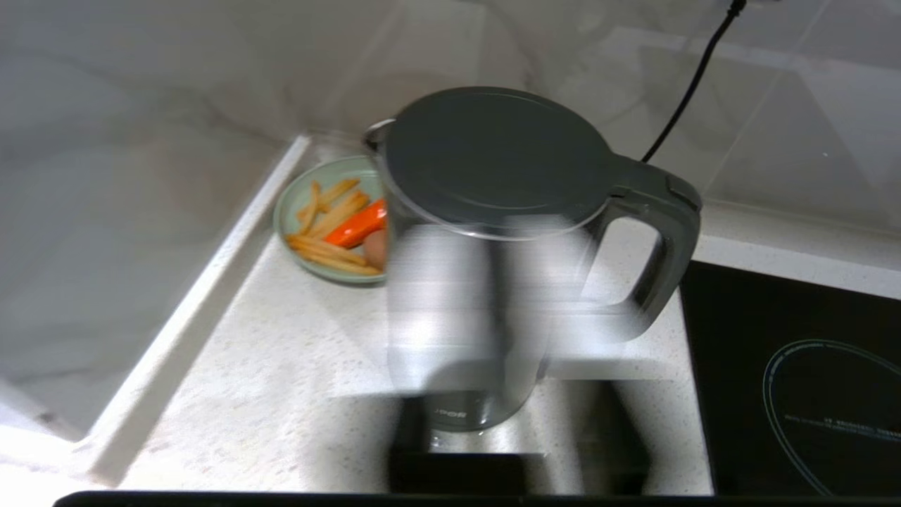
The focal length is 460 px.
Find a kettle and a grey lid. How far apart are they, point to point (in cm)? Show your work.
Kettle: pixel (508, 182), depth ~ 24.2 cm
Grey lid: pixel (493, 153), depth ~ 25.5 cm
Gap across the image ~ 1.9 cm
Depth gap = 25.5 - 24.2 = 1.3 cm
Distance = sqrt(gap across the image**2 + depth gap**2) = sqrt(1.9**2 + 1.3**2) = 2.3 cm
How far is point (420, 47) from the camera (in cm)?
48.5
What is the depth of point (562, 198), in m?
0.238
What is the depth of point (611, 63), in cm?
45.9
